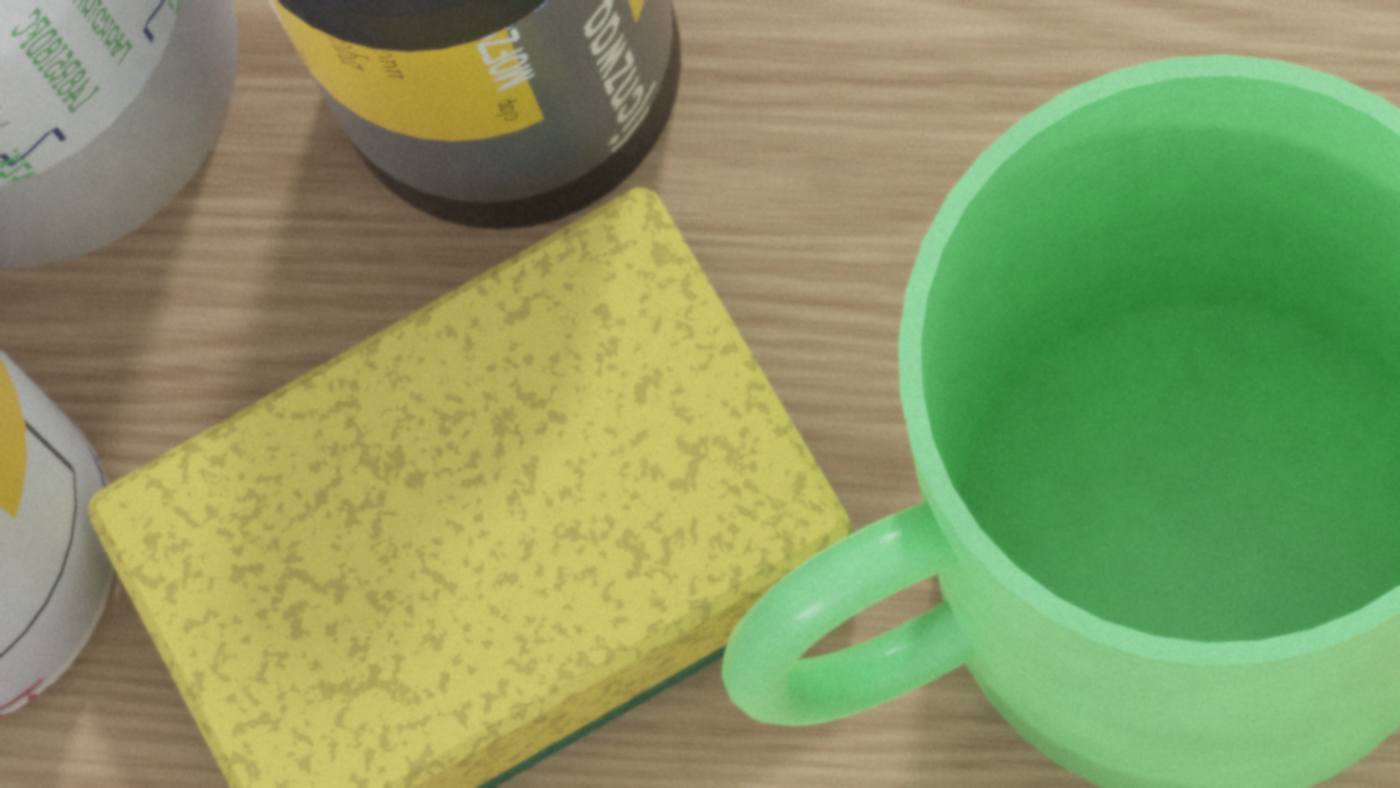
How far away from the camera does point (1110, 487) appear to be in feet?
2.06

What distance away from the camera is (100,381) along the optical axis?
655mm

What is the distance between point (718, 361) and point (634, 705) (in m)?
0.06

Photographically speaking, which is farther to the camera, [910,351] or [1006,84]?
[1006,84]

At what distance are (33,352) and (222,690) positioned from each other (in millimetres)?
85

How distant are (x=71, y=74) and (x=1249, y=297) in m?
0.19

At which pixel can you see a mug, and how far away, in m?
[1143, 441], 0.628 m

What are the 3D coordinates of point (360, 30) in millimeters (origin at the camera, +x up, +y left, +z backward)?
(54, 50, -567)

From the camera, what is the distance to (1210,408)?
628 mm

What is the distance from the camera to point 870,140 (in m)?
0.65

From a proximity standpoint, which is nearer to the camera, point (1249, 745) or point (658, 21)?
point (1249, 745)

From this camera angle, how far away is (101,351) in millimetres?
656

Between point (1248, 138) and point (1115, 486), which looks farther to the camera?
point (1115, 486)

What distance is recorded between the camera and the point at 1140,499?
625 mm

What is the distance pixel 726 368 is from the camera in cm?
61.1

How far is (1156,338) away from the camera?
2.075ft

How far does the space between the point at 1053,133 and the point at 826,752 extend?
5.23 inches

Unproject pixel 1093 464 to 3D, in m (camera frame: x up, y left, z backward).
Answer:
(-0.012, -0.064, -0.628)
